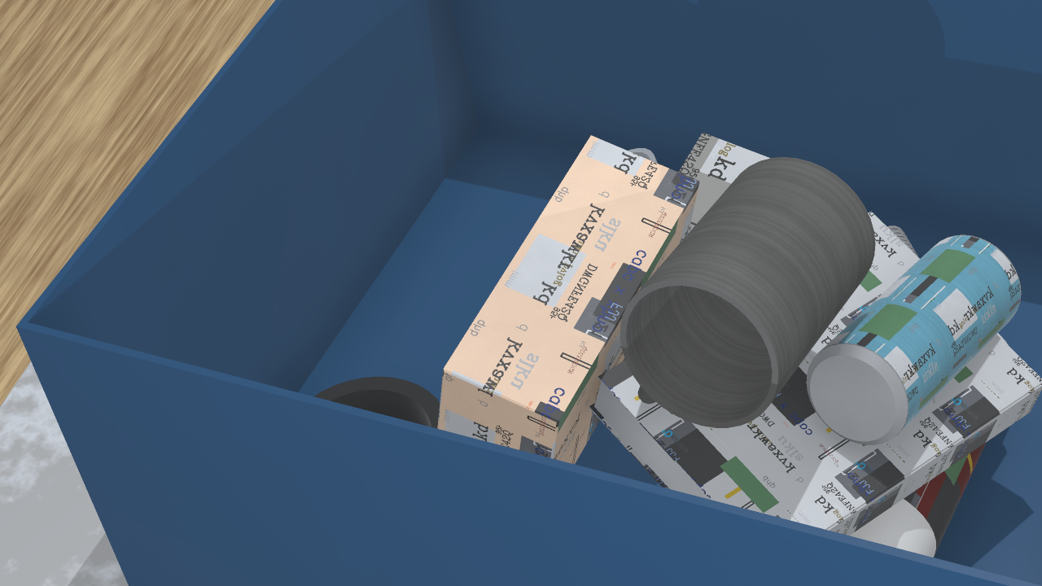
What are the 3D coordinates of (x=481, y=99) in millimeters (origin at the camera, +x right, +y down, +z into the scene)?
(-24, -118, 1568)

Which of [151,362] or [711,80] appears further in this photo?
[711,80]

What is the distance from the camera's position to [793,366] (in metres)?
1.143

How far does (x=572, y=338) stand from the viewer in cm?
121.7

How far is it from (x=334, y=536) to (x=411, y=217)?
1.175 feet

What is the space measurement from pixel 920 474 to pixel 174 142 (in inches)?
15.83

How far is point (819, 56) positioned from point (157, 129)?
1.341 m

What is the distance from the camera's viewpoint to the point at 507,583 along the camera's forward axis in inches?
46.13

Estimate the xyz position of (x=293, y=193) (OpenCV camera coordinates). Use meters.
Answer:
(-0.124, -0.054, 1.402)

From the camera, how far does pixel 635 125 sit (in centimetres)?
152.3

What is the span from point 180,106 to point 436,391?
50.84 inches

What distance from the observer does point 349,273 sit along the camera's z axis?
1.477 metres

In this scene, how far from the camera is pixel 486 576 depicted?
1175mm

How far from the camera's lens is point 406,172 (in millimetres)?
1514

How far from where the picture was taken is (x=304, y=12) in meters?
1.372

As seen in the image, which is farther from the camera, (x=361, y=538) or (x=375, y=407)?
(x=375, y=407)

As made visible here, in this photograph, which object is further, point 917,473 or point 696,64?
point 696,64

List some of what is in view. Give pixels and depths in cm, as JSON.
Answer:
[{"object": "mug", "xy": [763, 266], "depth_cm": 113.6}, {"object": "can", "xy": [913, 339], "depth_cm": 120.8}]
